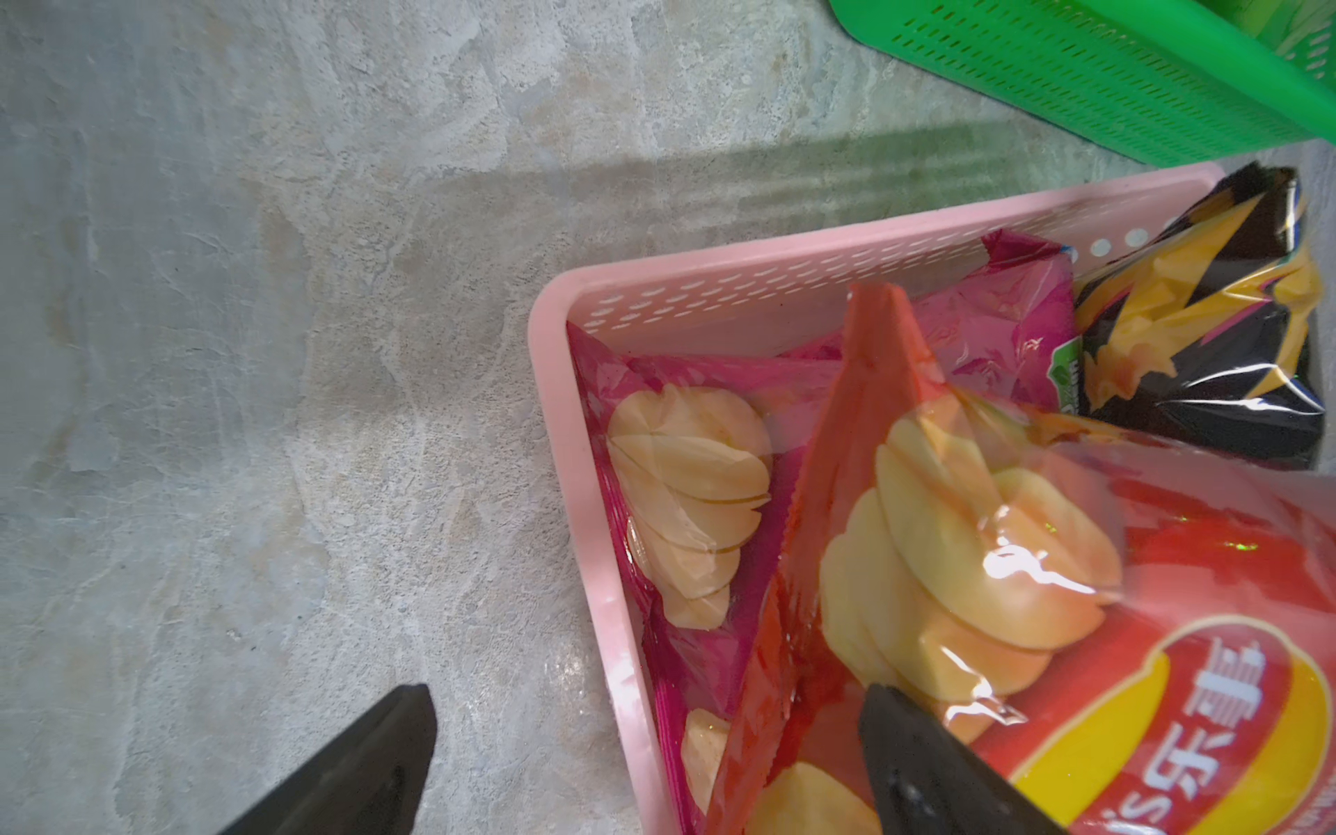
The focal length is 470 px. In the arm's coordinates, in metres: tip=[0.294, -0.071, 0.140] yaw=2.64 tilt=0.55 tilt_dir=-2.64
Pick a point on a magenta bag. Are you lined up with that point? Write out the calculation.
Magenta bag: pixel (722, 376)
Going straight down, the gripper lands at: (602, 614)
Gap right in the picture ≈ 0.040 m
Gap up in the picture ≈ 0.068 m
Picture right, in the arm's axes = (cos(yaw), sin(yaw)) = (cos(2.64), sin(2.64)) = (-0.877, 0.481)
Picture up, in the arm's axes = (-sin(yaw), cos(yaw)) = (-0.481, -0.877)
Move = gap right × picture right + gap up × picture up = 0.040 × (-0.877, 0.481) + 0.068 × (-0.481, -0.877) = (-0.068, -0.040) m
Goal = tip + move = (0.294, -0.071) + (-0.068, -0.040) = (0.226, -0.111) m
Length of the move = √((-0.068)² + (-0.040)²) = 0.079 m
Lined up (within 0.02 m)? 0.079 ≥ 0.02, so no
